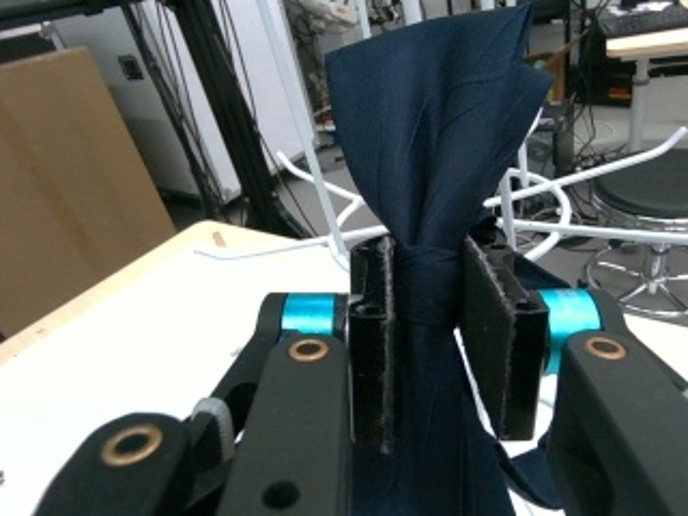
Roughly how far is the surface at (671,267) from the surface at (115,31) in the actual scene?
Options: 398 centimetres | 699 centimetres | 129 centimetres | 227 centimetres
Answer:
227 centimetres
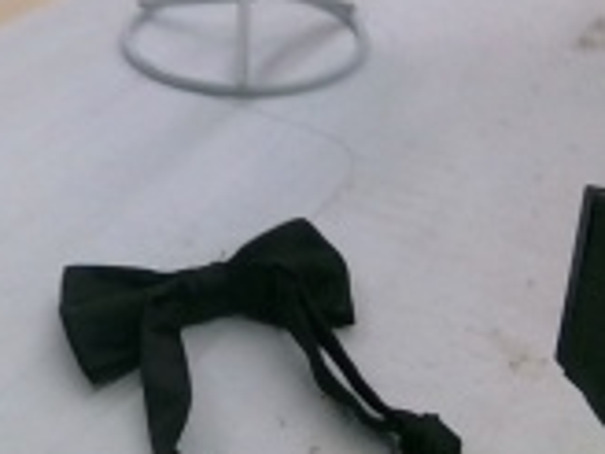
Roughly how far is the surface at (418,86) from the surface at (510,382) in the actual scene?
Options: 19 centimetres | 5 centimetres | 3 centimetres | 10 centimetres
Answer:
19 centimetres
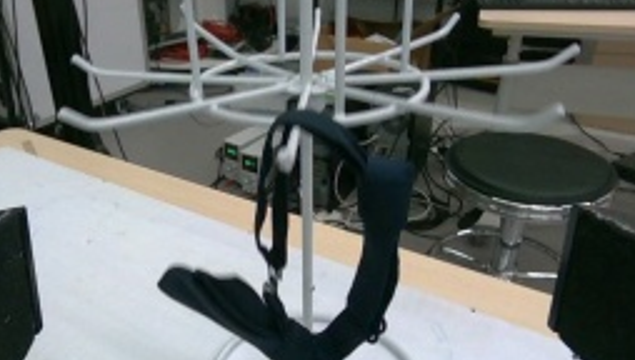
Roughly how far is the surface at (386,181) from the surface at (186,316) in the actual scene?
Options: 52 centimetres | 26 centimetres | 105 centimetres | 211 centimetres
Answer:
26 centimetres
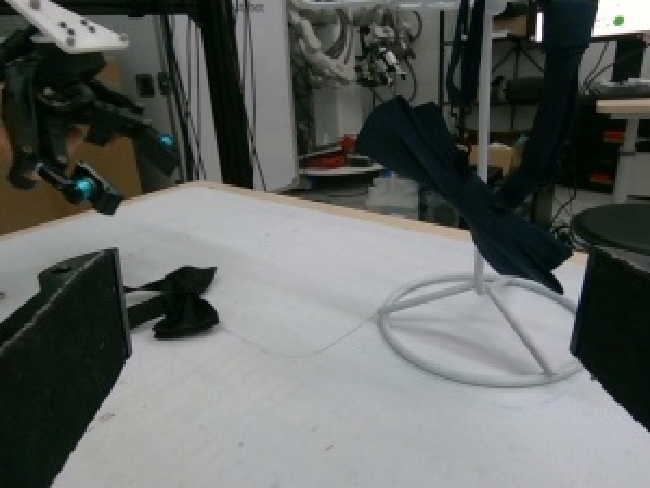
Roughly how far is the surface at (412,278) from the surface at (291,443) in the actual scene?
Options: 20 centimetres | 10 centimetres
Answer:
20 centimetres
